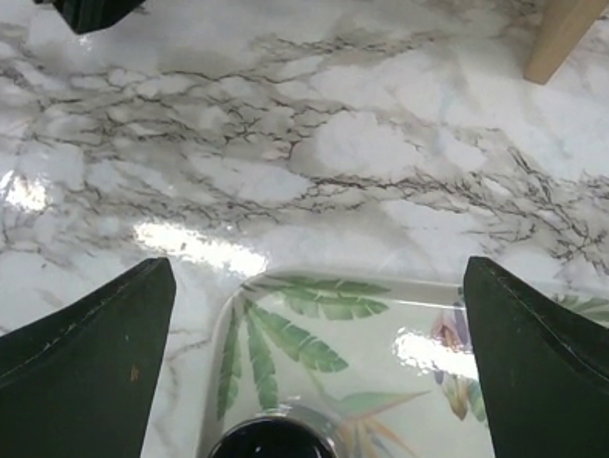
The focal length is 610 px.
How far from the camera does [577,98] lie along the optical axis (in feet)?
1.248

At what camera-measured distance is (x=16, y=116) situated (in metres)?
0.396

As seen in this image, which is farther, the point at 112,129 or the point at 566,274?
the point at 112,129

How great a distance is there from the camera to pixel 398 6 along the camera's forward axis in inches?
15.71

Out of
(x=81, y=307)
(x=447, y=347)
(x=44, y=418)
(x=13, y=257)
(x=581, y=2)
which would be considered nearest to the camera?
(x=44, y=418)

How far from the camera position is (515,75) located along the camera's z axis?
0.386 meters

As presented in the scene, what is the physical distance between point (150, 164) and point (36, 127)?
0.080 metres

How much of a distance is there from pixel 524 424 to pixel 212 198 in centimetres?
29.6

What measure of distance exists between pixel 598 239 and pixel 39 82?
0.370 m

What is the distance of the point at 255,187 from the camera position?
37.9 centimetres

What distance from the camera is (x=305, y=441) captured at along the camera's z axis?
10.89 inches

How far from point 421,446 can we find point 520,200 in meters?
0.157

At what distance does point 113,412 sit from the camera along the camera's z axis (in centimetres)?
11.5

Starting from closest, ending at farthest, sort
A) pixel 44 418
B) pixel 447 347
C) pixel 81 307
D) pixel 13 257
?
pixel 44 418
pixel 81 307
pixel 447 347
pixel 13 257

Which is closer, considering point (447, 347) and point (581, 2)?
point (581, 2)

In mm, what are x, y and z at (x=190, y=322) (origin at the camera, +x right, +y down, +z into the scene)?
(-66, 55, 365)

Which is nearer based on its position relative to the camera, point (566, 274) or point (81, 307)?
point (81, 307)

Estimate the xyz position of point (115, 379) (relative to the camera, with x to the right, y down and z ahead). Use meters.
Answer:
(-0.035, 0.028, 0.115)

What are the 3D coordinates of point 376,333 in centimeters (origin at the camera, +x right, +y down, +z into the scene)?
(4.2, 6.0, 35.3)

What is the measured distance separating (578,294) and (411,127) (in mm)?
144

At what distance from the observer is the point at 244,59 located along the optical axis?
39.7 centimetres

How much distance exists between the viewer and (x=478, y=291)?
0.136 m

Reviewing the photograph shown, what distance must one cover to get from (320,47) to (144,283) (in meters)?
0.299
